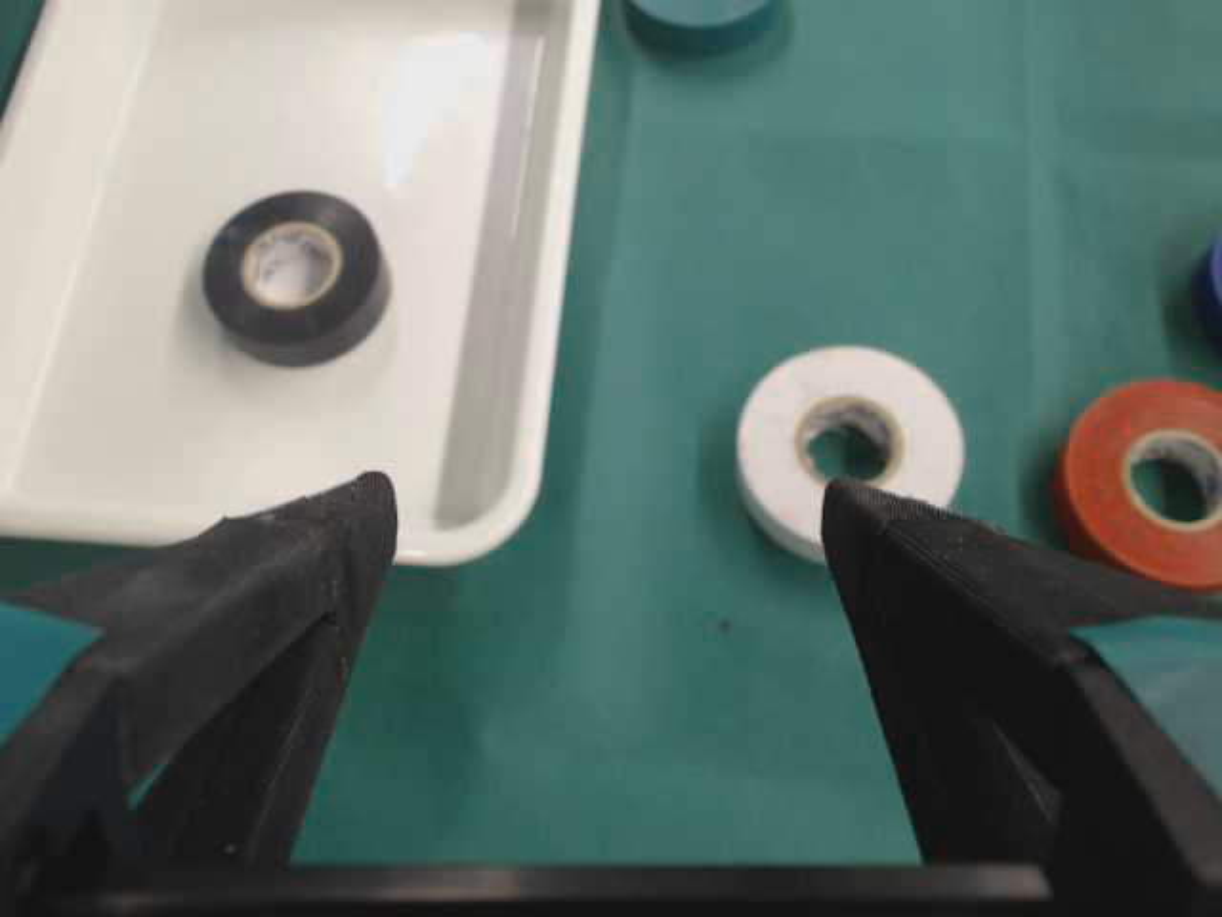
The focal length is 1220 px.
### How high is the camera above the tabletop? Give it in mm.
About 409 mm

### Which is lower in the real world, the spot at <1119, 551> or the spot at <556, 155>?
The spot at <1119, 551>

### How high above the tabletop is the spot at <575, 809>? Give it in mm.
About 0 mm

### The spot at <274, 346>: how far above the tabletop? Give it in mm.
About 21 mm

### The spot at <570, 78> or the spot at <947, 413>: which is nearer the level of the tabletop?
The spot at <947, 413>

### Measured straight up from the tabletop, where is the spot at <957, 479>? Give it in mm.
About 19 mm

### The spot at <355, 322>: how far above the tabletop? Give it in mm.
About 17 mm

